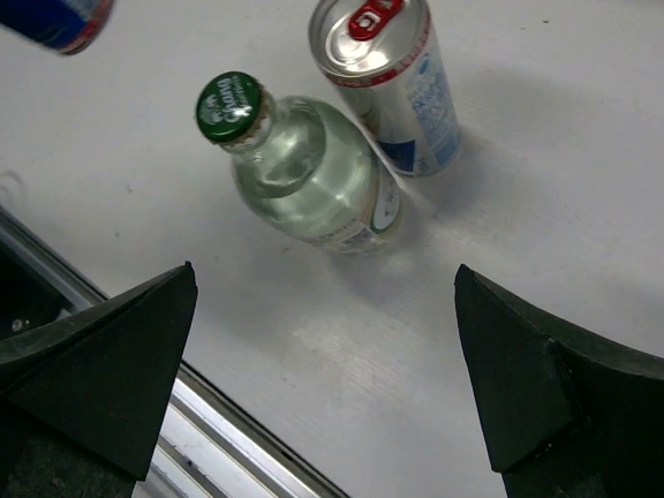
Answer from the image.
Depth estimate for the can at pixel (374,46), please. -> about 18.5 cm
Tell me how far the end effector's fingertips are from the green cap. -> about 6.9 cm
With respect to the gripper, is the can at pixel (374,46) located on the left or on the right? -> right
